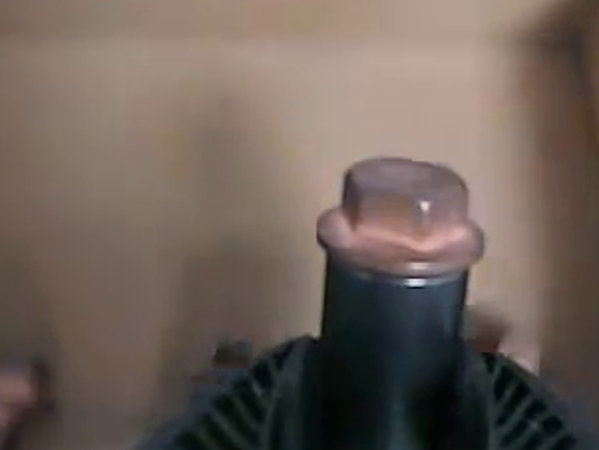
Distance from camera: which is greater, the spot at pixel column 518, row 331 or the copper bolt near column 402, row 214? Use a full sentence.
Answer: Between the spot at pixel column 518, row 331 and the copper bolt near column 402, row 214, the object deeper in the scene is the spot at pixel column 518, row 331.
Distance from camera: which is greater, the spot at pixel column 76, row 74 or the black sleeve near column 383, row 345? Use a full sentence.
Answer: Between the spot at pixel column 76, row 74 and the black sleeve near column 383, row 345, the object deeper in the scene is the spot at pixel column 76, row 74.
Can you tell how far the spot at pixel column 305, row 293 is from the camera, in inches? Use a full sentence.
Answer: The camera is separated from the spot at pixel column 305, row 293 by 7.2 inches.
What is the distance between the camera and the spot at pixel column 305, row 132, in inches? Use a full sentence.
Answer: Seen from the camera, the spot at pixel column 305, row 132 lies at a depth of 7.7 inches.
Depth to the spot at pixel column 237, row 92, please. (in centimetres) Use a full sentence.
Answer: The spot at pixel column 237, row 92 appears at a camera distance of 19.9 centimetres.
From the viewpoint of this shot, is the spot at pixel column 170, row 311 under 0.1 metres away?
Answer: no
